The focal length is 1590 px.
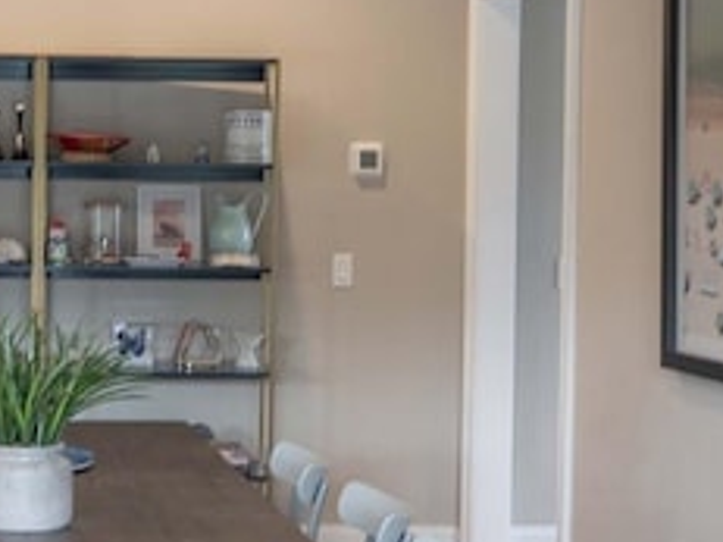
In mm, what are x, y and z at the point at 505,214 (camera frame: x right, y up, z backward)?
(495, 198, -5756)

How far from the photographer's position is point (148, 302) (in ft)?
18.5

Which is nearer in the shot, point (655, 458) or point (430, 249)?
point (655, 458)

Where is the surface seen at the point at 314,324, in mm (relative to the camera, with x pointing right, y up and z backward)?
(-171, -191, -5755)

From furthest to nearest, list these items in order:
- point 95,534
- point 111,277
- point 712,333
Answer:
point 111,277 > point 712,333 > point 95,534

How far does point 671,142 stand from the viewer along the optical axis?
3.99 m

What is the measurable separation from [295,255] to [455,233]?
58 cm

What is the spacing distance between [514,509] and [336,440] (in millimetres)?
718

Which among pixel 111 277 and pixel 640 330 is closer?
pixel 640 330

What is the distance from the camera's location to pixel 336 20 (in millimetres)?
5729

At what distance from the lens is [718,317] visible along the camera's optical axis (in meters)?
3.76

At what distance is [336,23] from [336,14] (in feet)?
0.11

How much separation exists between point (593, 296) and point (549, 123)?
4.86 ft

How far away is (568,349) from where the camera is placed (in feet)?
15.4

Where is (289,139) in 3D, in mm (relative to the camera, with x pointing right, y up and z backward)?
(-258, 468, -5701)

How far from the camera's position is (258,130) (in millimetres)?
5429

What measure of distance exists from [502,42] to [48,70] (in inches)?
62.4

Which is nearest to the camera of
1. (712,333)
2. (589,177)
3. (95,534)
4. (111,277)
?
(95,534)

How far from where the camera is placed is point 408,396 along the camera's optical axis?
5.85 meters

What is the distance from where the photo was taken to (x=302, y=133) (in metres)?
5.72

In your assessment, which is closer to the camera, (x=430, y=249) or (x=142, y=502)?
(x=142, y=502)

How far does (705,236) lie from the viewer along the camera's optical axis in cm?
382

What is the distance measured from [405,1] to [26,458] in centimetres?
339
